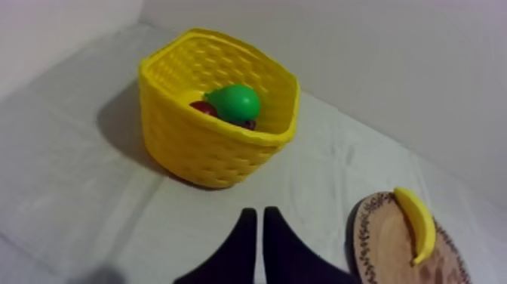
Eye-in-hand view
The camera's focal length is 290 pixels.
Photographed from the same distance, which would take up more pixels in the image, the basket at (197, 143) or the green pear?
=> the basket
To photograph it on a seamless paper sweep, which of the basket at (197, 143) or the green pear would need the shorter sheet?
=> the green pear
